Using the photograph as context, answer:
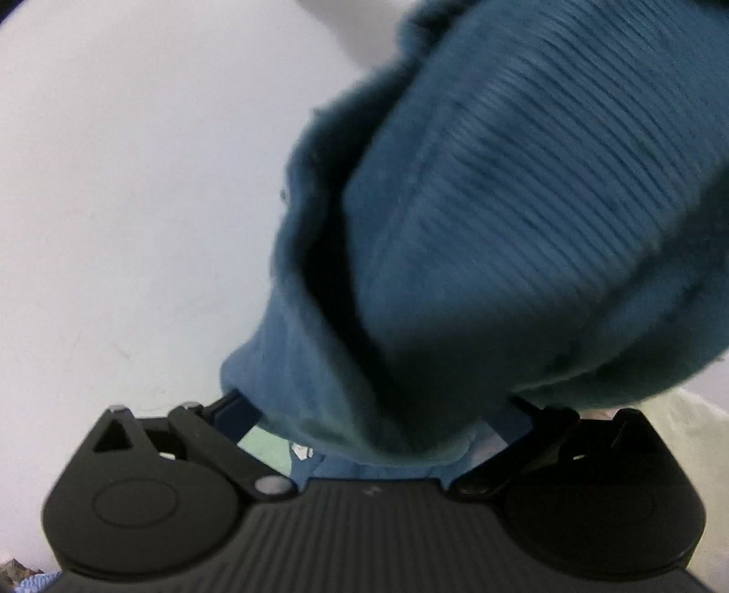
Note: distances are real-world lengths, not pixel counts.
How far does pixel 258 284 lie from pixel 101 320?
0.23 meters

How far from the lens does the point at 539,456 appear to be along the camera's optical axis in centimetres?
7.0

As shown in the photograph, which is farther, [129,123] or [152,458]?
[129,123]

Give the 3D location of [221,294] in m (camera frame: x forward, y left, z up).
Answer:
(0.413, 0.199, 0.014)

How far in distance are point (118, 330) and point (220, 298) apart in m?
0.16

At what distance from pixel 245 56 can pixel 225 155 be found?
140 millimetres

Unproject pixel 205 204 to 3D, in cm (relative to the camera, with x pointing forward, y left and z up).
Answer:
(37.5, 21.0, 12.6)

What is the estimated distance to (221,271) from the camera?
0.41 m

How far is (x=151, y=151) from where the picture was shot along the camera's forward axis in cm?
32.3

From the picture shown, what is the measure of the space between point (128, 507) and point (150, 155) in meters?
0.43

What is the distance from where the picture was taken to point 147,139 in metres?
0.32

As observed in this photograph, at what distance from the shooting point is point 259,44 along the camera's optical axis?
331 millimetres

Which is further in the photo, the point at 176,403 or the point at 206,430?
the point at 176,403

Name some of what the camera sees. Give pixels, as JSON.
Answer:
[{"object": "hanging garment", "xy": [501, 227]}]

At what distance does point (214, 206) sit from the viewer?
0.38 m

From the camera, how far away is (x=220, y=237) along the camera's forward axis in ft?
1.29

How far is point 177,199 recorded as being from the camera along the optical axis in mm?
358

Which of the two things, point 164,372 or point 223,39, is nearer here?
point 223,39
